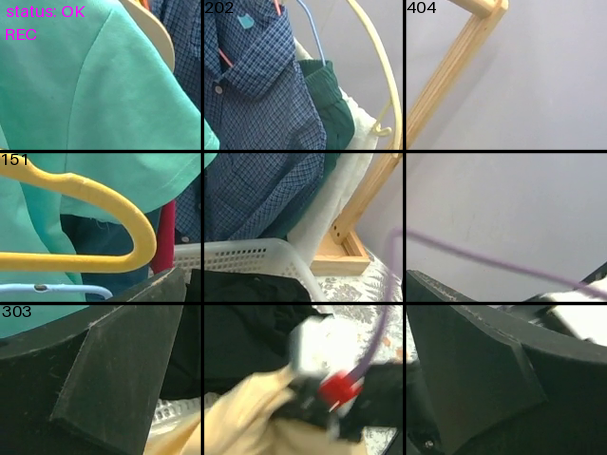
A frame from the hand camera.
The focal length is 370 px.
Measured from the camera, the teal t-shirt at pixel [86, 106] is 0.257m away.
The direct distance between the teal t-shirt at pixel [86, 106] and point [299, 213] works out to 0.411m.
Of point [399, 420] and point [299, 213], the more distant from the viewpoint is point [299, 213].
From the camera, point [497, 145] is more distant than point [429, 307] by 0.639m.
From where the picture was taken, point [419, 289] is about 0.130m away.
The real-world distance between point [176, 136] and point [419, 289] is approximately 0.248m.
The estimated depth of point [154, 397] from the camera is 0.118m.
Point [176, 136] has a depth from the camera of 0.306m.
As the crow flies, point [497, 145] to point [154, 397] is 0.811m.
